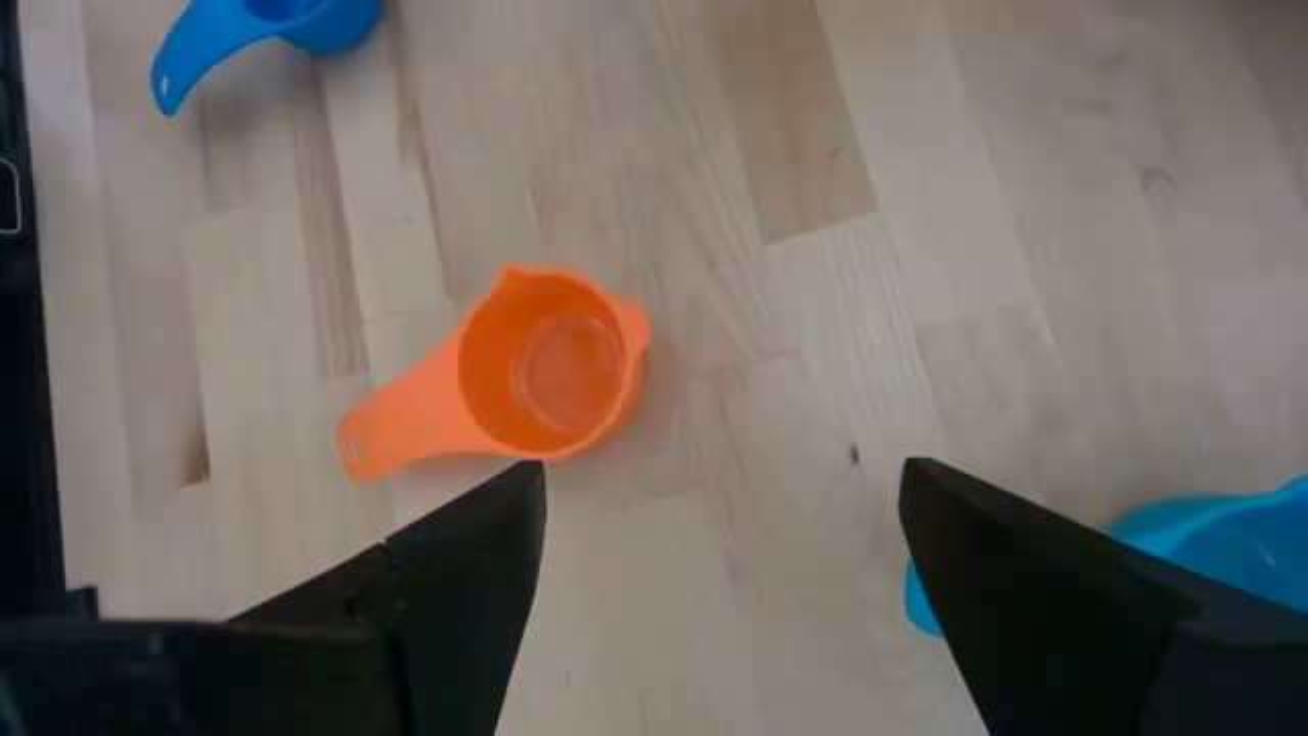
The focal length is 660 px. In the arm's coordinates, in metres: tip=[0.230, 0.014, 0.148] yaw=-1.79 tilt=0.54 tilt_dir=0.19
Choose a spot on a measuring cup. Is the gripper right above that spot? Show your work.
Measuring cup: at (225, 33)
Going straight down, the gripper lands at: (779, 471)
Gap right in the image: about -0.244 m
Gap up in the image: about 0.201 m
Image right, in the arm's axes = (cos(yaw), sin(yaw)) = (cos(-1.79), sin(-1.79)) = (-0.217, -0.976)
Image up, in the arm's axes = (-sin(yaw), cos(yaw)) = (0.976, -0.217)
Move = gap right * image right + gap up * image up = -0.244 * (-0.217, -0.976) + 0.201 * (0.976, -0.217) = (0.249, 0.195) m
Goal = tip + move = (0.230, 0.014) + (0.249, 0.195) = (0.479, 0.209) m
Length of the move = sqrt(0.249^2 + 0.195^2) = 0.316 m
Lined up (within 0.02 m)? 0.316 >= 0.02, so no
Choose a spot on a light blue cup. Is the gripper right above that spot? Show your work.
Light blue cup: at (1233, 538)
Going straight down, the gripper lands at: (779, 471)
Gap right in the image: about 0.151 m
Gap up in the image: about -0.023 m
Image right, in the arm's axes = (cos(yaw), sin(yaw)) = (cos(-1.79), sin(-1.79)) = (-0.217, -0.976)
Image up, in the arm's axes = (-sin(yaw), cos(yaw)) = (0.976, -0.217)
Move = gap right * image right + gap up * image up = 0.151 * (-0.217, -0.976) + (-0.023) * (0.976, -0.217) = (-0.055, -0.142) m
Goal = tip + move = (0.230, 0.014) + (-0.055, -0.142) = (0.175, -0.128) m
Length of the move = sqrt((-0.055)^2 + (-0.142)^2) = 0.152 m
Lined up (within 0.02 m)? 0.152 >= 0.02, so no
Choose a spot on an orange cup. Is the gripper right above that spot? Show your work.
Orange cup: at (520, 391)
Going straight down, the gripper lands at: (779, 471)
Gap right in the image: about -0.107 m
Gap up in the image: about 0.034 m
Image right, in the arm's axes = (cos(yaw), sin(yaw)) = (cos(-1.79), sin(-1.79)) = (-0.217, -0.976)
Image up, in the arm's axes = (-sin(yaw), cos(yaw)) = (0.976, -0.217)
Move = gap right * image right + gap up * image up = -0.107 * (-0.217, -0.976) + 0.034 * (0.976, -0.217) = (0.056, 0.097) m
Goal = tip + move = (0.230, 0.014) + (0.056, 0.097) = (0.286, 0.111) m
Length of the move = sqrt(0.056^2 + 0.097^2) = 0.112 m
Lined up (within 0.02 m)? 0.112 >= 0.02, so no
